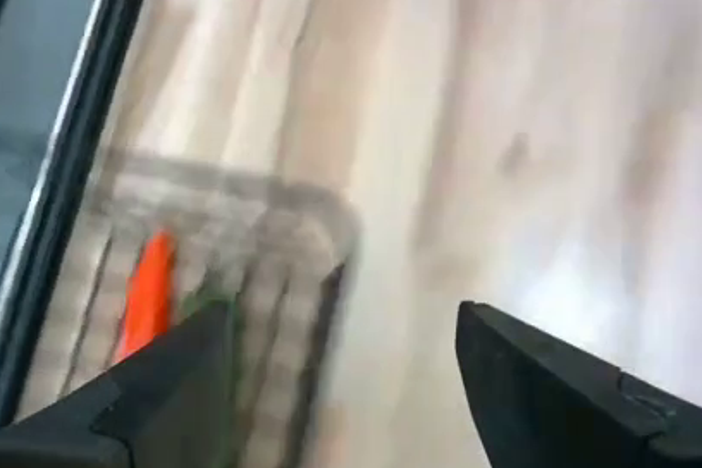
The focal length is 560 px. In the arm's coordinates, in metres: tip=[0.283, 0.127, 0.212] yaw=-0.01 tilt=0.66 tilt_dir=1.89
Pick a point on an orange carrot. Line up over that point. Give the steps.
Orange carrot: pixel (150, 281)
Where the gripper would land: (411, 360)
Offset right in the image ≈ -0.156 m
Offset up in the image ≈ 0.048 m
Image right, in the arm's axes = (cos(yaw), sin(yaw)) = (cos(-0.01), sin(-0.01)) = (1.000, -0.010)
Image up, in the arm's axes = (-sin(yaw), cos(yaw)) = (0.010, 1.000)
Move = offset right × image right + offset up × image up = -0.156 × (1.000, -0.010) + 0.048 × (0.010, 1.000) = (-0.156, 0.050) m
New position = tip + move = (0.283, 0.127) + (-0.156, 0.050) = (0.127, 0.177) m
Distance to move = √((-0.156)² + 0.050²) = 0.164 m
Lined up before the move (within 0.02 m)? 0.164 ≥ 0.02, so no
